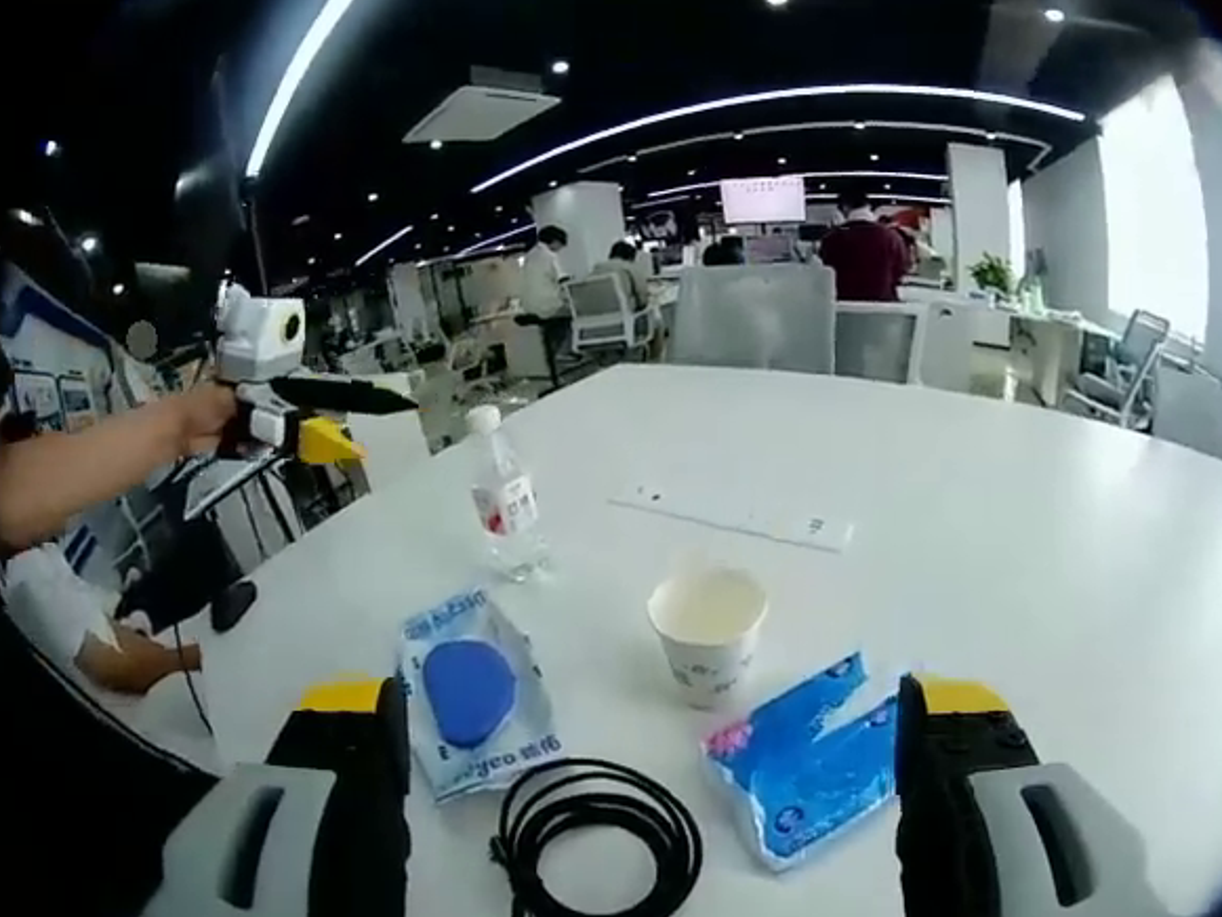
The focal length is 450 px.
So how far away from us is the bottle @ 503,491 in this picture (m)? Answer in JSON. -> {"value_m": 0.401}
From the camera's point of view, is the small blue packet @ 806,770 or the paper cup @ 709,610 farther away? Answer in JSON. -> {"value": "paper cup"}
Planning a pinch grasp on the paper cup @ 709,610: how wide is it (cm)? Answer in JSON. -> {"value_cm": 6.7}
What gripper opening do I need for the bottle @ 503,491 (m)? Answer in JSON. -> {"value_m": 0.055}
